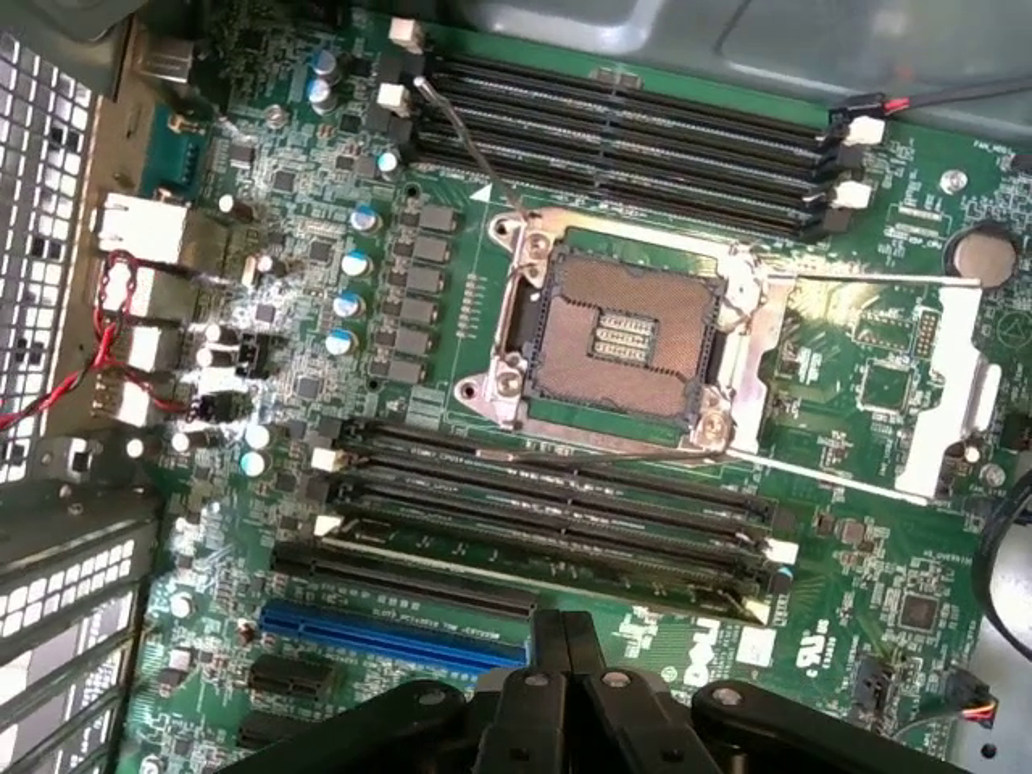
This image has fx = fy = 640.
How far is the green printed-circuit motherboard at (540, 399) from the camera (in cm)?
22.0
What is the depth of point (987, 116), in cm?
20.0
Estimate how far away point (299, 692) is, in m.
0.210
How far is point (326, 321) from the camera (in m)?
0.216
